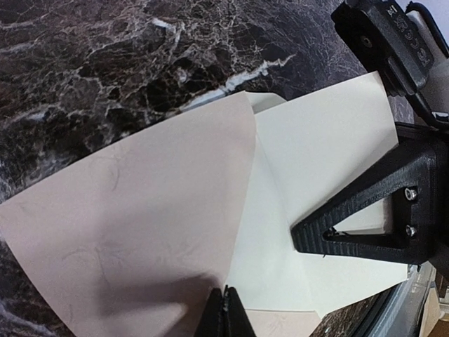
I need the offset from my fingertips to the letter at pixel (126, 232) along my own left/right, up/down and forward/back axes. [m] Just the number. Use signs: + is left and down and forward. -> (0.034, -0.035, -0.001)
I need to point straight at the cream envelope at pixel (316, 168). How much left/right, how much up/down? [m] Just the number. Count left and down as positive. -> (-0.044, -0.043)
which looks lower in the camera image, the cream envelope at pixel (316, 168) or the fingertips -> the fingertips
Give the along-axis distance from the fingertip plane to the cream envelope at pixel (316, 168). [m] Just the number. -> 0.037
